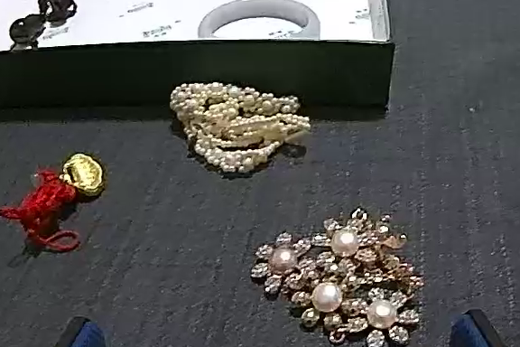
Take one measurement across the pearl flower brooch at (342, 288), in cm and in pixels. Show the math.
Physical size ≈ 4.2 cm
Opposite edges: (289, 307), (414, 265)
Size in the image = √((414 − 289)² + (307 − 265)²) = 132 px
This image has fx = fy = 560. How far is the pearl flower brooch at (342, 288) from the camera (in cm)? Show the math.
Depth = focal length × physical size ÷ size in the image = 560 × 4.2 ÷ 132 = 17.8 cm
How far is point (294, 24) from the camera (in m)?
0.313
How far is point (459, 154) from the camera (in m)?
0.226
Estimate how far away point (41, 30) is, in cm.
32.6
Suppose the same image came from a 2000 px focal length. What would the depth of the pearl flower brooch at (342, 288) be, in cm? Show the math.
Depth = focal length × physical size ÷ size in the image = 2000 × 4.2 ÷ 132 = 63.6 cm
